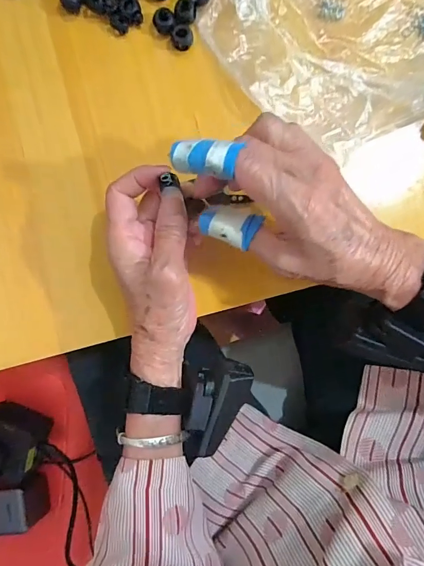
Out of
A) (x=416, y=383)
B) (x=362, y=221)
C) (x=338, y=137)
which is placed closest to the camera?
(x=362, y=221)

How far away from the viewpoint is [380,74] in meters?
0.308

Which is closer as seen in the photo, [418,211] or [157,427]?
[157,427]

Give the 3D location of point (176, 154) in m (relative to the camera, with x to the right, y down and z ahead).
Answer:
(-0.020, -0.072, 0.215)

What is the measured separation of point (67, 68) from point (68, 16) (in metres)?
0.041

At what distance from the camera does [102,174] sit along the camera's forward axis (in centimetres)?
31.3

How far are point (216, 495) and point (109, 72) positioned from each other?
0.363 meters

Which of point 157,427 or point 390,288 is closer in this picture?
point 390,288

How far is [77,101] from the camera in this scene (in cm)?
31.5

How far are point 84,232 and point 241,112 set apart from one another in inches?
6.26

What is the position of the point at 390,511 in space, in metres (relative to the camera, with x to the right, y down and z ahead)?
(0.115, 0.146, 0.246)

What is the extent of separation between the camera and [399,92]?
0.984 feet

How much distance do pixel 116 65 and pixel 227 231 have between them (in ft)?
0.598

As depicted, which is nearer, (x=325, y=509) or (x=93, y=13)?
(x=325, y=509)

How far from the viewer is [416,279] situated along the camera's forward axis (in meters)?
0.232

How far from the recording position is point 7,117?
0.314 metres

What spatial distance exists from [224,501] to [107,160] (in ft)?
0.986

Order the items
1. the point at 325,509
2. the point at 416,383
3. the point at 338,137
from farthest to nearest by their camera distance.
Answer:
1. the point at 416,383
2. the point at 338,137
3. the point at 325,509

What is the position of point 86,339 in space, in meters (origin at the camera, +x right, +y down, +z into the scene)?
(-0.104, 0.047, 0.318)

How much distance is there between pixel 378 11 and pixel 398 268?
22.2cm

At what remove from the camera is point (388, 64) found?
0.309 meters

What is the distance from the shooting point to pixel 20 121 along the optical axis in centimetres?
31.5

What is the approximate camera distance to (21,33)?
12.40 inches
